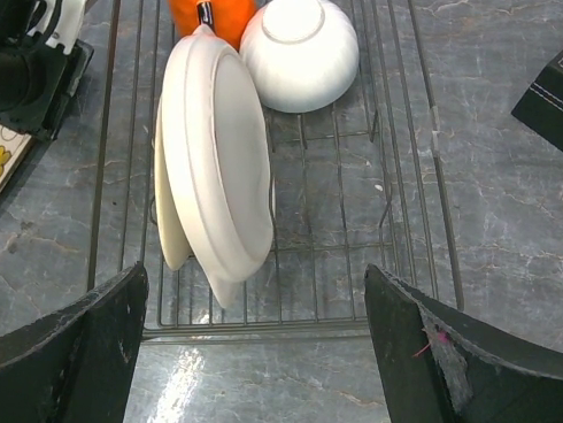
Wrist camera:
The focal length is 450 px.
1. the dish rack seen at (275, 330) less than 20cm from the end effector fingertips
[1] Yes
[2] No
2
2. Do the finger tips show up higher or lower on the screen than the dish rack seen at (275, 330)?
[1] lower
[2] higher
2
